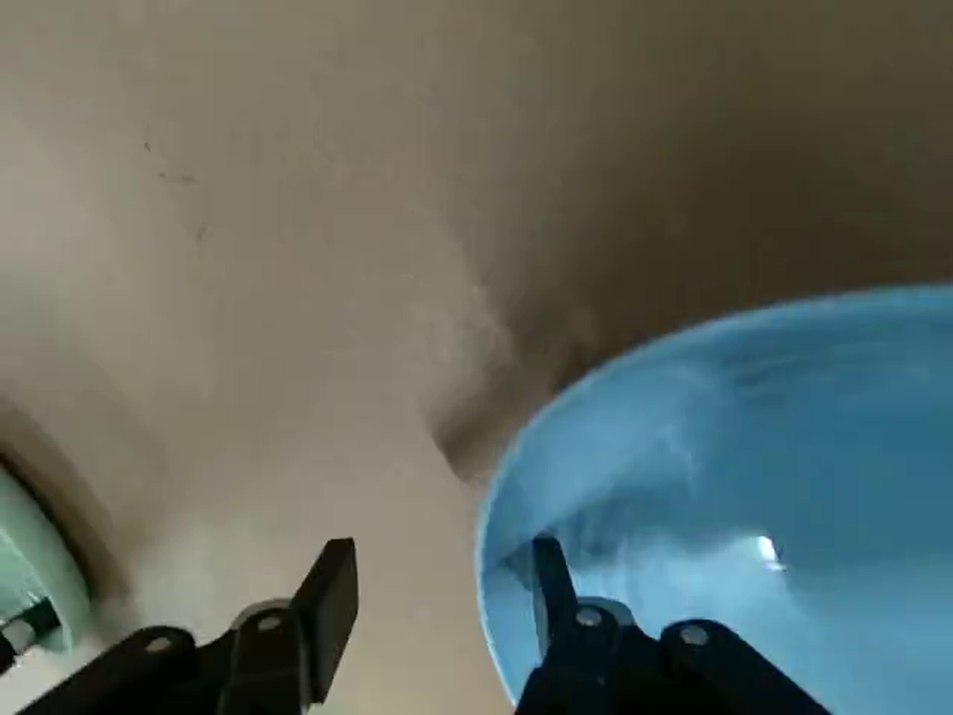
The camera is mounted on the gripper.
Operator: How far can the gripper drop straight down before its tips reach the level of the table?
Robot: 0.018 m
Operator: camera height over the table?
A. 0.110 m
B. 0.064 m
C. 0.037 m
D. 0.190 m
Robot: A
